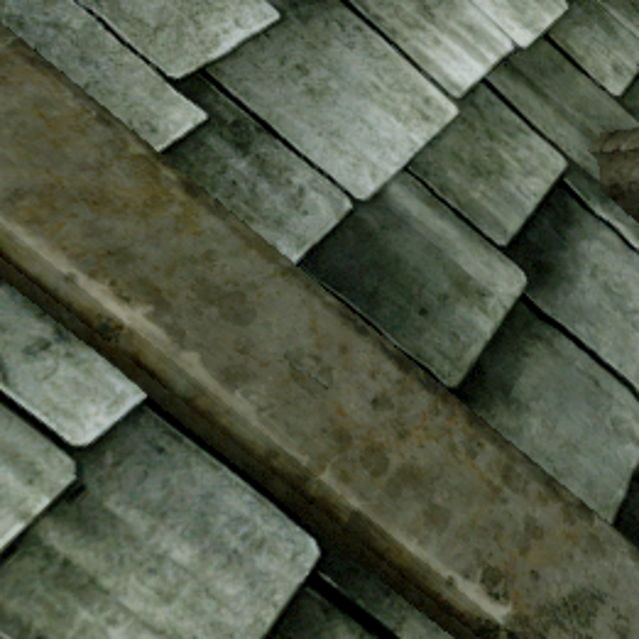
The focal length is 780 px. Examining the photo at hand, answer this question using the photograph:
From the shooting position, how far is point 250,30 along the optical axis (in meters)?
3.14

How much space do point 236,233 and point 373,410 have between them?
66cm

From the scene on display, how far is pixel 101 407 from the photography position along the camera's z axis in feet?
6.77

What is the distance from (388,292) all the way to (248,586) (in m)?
1.14

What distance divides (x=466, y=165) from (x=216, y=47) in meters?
1.04

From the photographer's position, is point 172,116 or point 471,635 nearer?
point 471,635

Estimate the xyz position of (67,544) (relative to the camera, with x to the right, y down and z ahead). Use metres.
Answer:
(-0.58, 0.54, 1.84)

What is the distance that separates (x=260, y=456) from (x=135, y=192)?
0.85m

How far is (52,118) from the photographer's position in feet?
7.82

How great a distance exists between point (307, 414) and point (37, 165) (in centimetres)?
98

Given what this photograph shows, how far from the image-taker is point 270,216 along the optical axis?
2.66 metres

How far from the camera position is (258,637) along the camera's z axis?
1.87m

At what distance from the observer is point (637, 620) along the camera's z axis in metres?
2.14

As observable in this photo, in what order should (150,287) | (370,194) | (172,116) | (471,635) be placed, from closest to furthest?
(471,635), (150,287), (172,116), (370,194)

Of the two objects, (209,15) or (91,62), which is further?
(209,15)

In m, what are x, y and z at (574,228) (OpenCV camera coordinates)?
(1.08, -0.36, 3.30)

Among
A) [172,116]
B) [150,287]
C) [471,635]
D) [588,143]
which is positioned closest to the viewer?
[471,635]

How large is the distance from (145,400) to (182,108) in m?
1.10

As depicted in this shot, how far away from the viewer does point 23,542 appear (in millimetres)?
1803

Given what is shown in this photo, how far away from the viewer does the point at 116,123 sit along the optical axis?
8.09 feet

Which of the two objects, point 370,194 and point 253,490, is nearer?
point 253,490

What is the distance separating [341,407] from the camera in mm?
2183

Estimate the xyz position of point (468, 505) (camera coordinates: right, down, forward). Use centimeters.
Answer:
(43, 54, 215)
